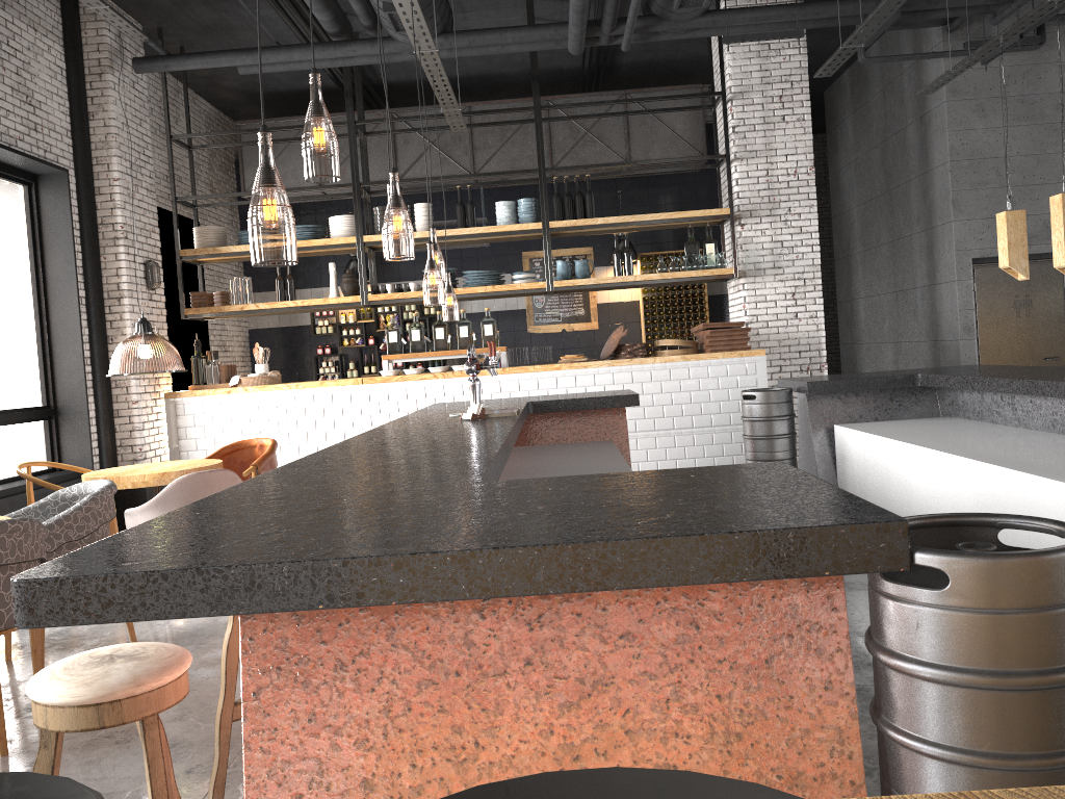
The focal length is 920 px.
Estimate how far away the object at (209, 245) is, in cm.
969.7
